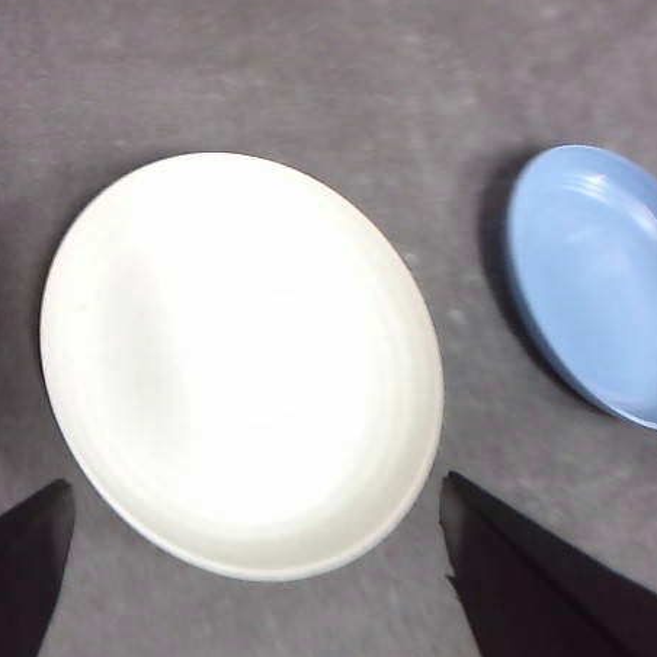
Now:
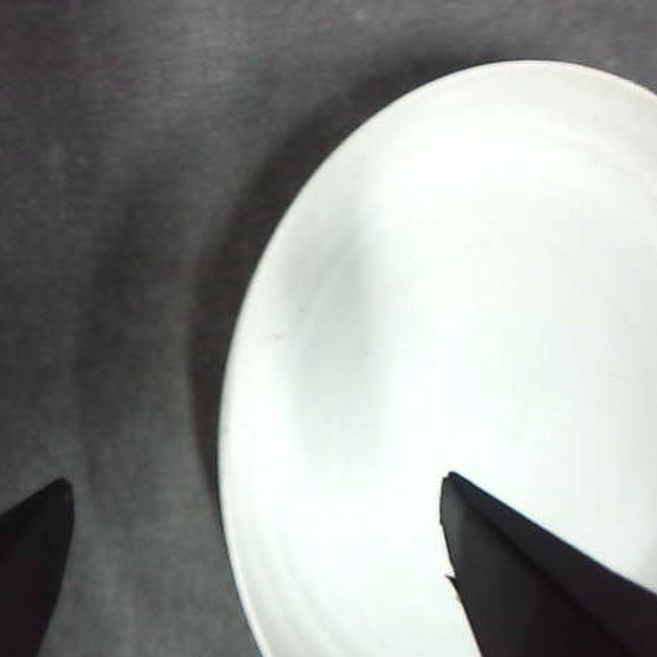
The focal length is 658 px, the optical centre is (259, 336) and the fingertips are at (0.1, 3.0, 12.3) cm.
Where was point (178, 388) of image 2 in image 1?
[24, 340]
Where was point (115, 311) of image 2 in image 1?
out of view
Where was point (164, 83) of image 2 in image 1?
[5, 180]
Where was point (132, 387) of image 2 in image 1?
out of view
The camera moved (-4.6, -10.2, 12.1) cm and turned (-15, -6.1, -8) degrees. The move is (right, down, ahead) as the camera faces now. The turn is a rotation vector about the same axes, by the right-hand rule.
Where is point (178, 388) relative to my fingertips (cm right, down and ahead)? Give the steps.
Match in image 1: (24, 340)
Lens distortion: small
Without the rotation = (24, 340) rotated by (15, 6.1, 8) degrees = (107, 138)
Parallax in y = 138 - 388 = -250 px
Pixels from centre = 138 - 336 = -198 px
Depth = (focal length · move down - pixels from centre · move ahead) / parallax = (658 · (-10.2) - (-198) · 12.1) / (-250) = (-6711.6 - (-2395.8)) / (-250) = -4315.8 / (-250) = 17.3 cm
Right of the camera = (x - centre x) · depth / focal length = (178 - 259) · 17.3 / 658 = -2.1 cm
Down from the camera = (y - centre y) · depth / focal length = (388 - 336) · 17.3 / 658 = 1.4 cm
From the fingertips = (right, down, depth) - fingertips = (-2.1, 1.4, 17.3) - (0.1, 3.0, 12.3) = (-2.2, -1.6, 5.0) cm
Is that point where the fingertips would close? no
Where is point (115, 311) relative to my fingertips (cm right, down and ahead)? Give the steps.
Match in image 1: out of view, so can't triangulate
Depth ≈ 16.8 cm
Right of the camera = (x - centre x) · depth / focal length = (115 - 259) · 16.8 / 658 = -3.7 cm
Down from the camera = (y - centre y) · depth / focal length = (311 - 336) · 16.8 / 658 = -0.6 cm
From the fingertips = (right, down, depth) - fingertips = (-3.7, -0.6, 16.8) - (0.1, 3.0, 12.3) = (-3.8, -3.6, 4.5) cm
Is that point where the fingertips would close? no
